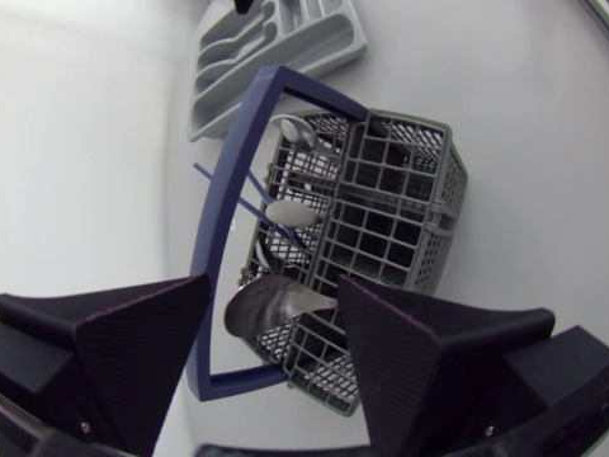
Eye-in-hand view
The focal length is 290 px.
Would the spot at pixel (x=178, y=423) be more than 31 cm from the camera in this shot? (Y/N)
Y.
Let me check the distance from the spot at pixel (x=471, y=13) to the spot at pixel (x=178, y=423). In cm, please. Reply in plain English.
The spot at pixel (x=178, y=423) lies at a distance from the spot at pixel (x=471, y=13) of about 93.8 cm.
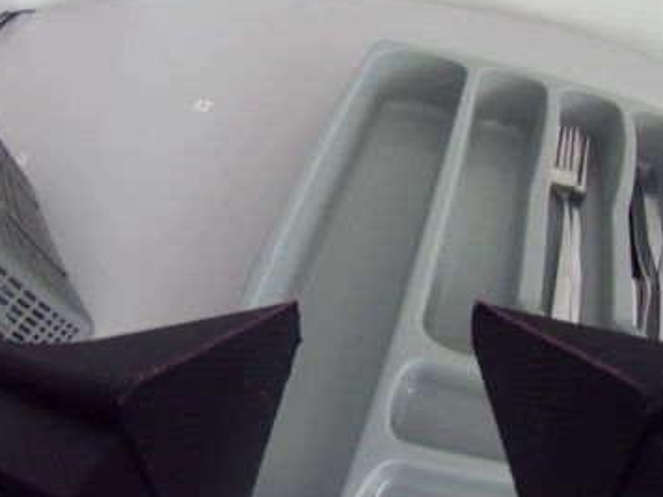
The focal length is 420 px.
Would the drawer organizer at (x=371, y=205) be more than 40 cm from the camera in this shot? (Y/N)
N.
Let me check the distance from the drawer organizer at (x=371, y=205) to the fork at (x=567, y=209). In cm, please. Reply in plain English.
The fork at (x=567, y=209) lies at a distance from the drawer organizer at (x=371, y=205) of about 14.4 cm.
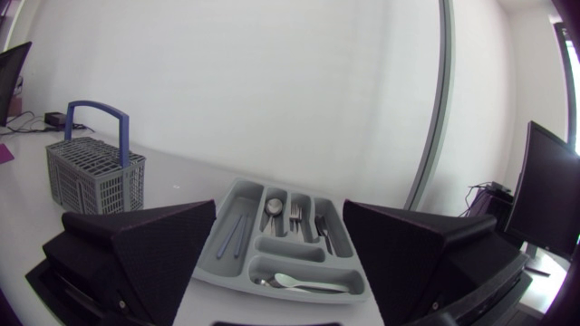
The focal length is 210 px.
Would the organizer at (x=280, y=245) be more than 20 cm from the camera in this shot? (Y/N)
Y.
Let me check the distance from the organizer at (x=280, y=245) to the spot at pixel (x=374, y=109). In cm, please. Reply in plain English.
The spot at pixel (x=374, y=109) lies at a distance from the organizer at (x=280, y=245) of about 69.1 cm.
